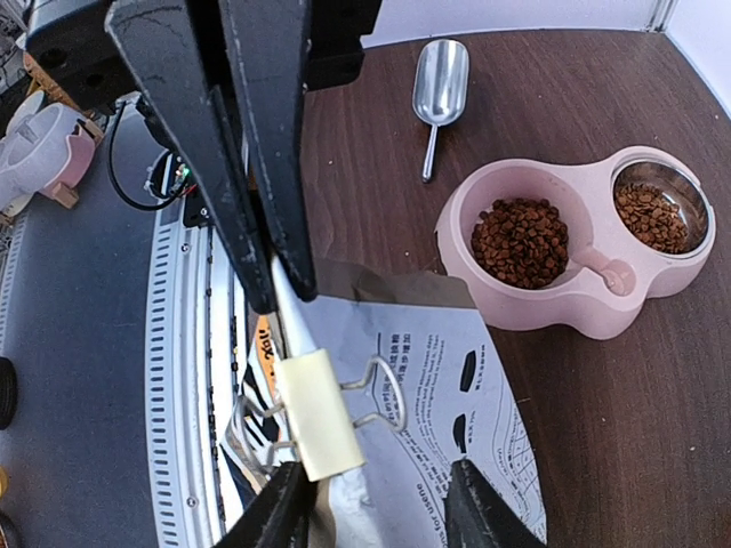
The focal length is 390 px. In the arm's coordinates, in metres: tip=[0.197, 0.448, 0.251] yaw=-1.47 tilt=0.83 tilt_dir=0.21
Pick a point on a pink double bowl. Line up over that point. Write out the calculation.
Pink double bowl: pixel (612, 273)
Where the gripper would land: (377, 478)
Offset right in the image ≈ 0.184 m
Offset up in the image ≈ 0.125 m
Image right, in the arm's axes = (cos(yaw), sin(yaw)) = (cos(-1.47), sin(-1.47)) = (0.101, -0.995)
Image up, in the arm's axes = (-sin(yaw), cos(yaw)) = (0.995, 0.101)
Move = offset right · image right + offset up · image up = 0.184 · (0.101, -0.995) + 0.125 · (0.995, 0.101) = (0.143, -0.170) m
New position = tip + move = (0.197, 0.448) + (0.143, -0.170) = (0.340, 0.278) m
Length of the move = √(0.143² + (-0.170)²) = 0.222 m
Already lined up (within 0.02 m)? 0.222 ≥ 0.02, so no
